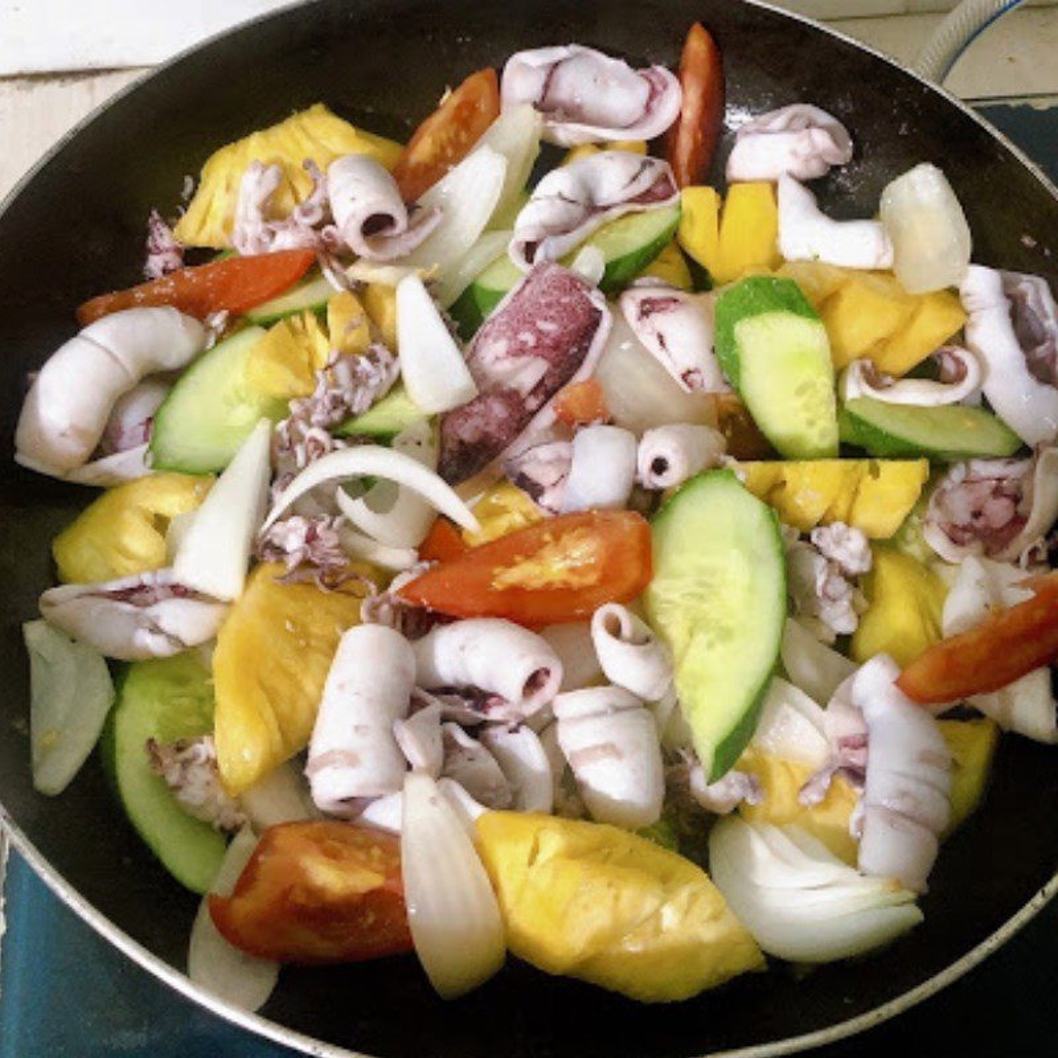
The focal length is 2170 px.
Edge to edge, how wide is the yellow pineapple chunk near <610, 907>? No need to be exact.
0.03 m
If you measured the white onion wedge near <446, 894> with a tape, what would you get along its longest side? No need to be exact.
0.05 m
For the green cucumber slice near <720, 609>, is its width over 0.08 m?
Nope
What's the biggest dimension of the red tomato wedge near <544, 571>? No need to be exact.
0.06 m
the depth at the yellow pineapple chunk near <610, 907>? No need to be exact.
0.48 m
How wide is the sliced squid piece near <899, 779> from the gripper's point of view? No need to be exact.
0.02 m
